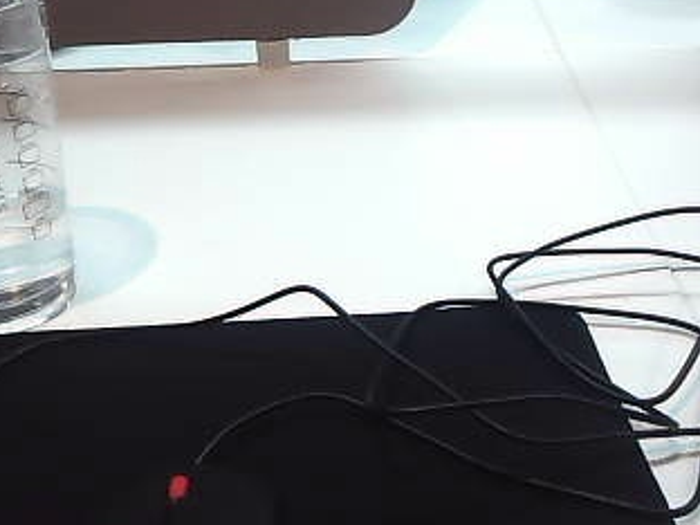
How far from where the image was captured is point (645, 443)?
0.353 m

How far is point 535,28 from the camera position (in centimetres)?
78.3

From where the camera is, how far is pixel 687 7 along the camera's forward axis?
80.9 cm

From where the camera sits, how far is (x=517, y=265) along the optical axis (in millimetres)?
462

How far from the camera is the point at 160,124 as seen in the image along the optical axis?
63.6 cm

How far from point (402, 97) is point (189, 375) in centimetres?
32.3

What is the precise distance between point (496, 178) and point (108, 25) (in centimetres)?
31.3

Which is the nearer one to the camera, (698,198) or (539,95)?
(698,198)

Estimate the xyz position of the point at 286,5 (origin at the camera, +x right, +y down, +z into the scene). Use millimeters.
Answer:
(-44, -176, 696)

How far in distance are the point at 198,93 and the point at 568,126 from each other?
246mm

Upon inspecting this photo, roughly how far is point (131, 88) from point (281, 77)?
10.3cm

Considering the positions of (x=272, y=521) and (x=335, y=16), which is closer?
(x=272, y=521)

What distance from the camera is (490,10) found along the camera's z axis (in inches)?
32.70

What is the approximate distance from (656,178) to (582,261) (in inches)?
4.02

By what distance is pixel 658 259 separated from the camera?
468 mm

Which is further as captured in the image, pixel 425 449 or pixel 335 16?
pixel 335 16

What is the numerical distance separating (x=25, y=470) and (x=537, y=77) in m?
0.457

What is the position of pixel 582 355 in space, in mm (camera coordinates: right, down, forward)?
(90, 36, 398)

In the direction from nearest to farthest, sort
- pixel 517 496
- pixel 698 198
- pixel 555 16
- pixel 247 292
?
pixel 517 496, pixel 247 292, pixel 698 198, pixel 555 16

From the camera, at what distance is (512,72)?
697 mm

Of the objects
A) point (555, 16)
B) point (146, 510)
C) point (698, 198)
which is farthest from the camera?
point (555, 16)

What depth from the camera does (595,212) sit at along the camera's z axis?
511mm

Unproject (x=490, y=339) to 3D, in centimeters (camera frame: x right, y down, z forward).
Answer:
(5.6, 3.1, 40.9)
